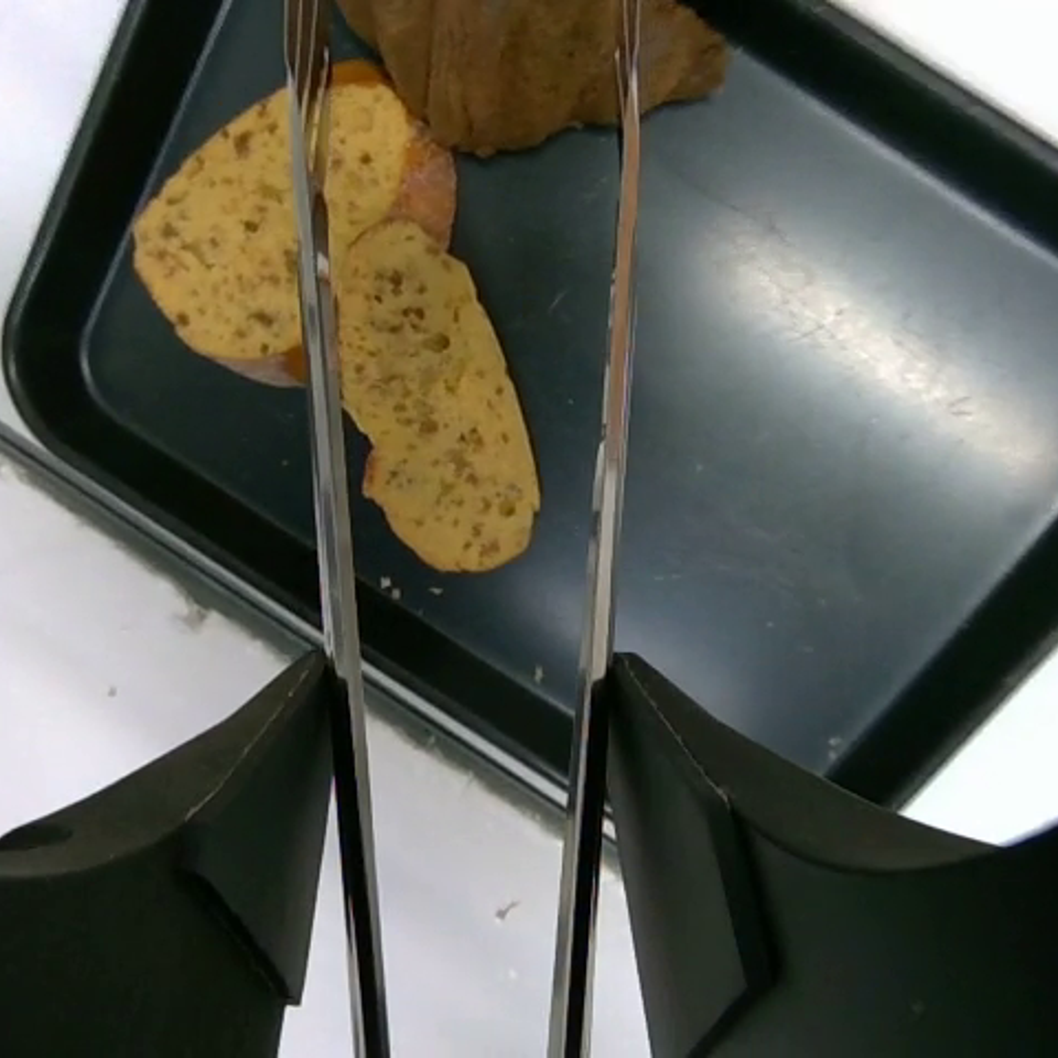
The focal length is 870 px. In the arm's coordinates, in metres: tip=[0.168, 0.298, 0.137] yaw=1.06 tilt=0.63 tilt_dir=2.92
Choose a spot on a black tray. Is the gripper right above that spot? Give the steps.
Black tray: pixel (902, 417)
Going straight down, the gripper lands at: (564, 492)
Gap right in the picture ≈ 0.105 m
Gap up in the picture ≈ 0.027 m
Picture right, in the arm's axes = (cos(yaw), sin(yaw)) = (cos(1.06), sin(1.06)) = (0.489, 0.872)
Picture up, in the arm's axes = (-sin(yaw), cos(yaw)) = (-0.872, 0.489)
Move = gap right * picture right + gap up * picture up = 0.105 * (0.489, 0.872) + 0.027 * (-0.872, 0.489) = (0.028, 0.105) m
New position = tip + move = (0.168, 0.298) + (0.028, 0.105) = (0.196, 0.403) m
Length of the move = sqrt(0.028^2 + 0.105^2) = 0.109 m
Lined up (within 0.02 m)? 0.109 >= 0.02, so no
